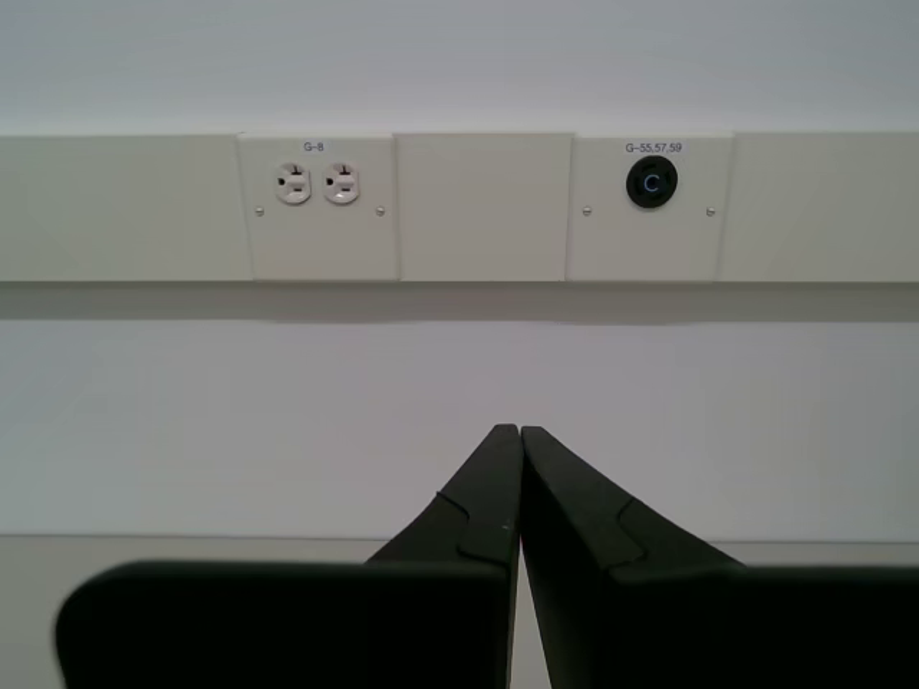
How broad is the black round socket at column 652, row 178 (cm)? Leave out the unit. 3.4
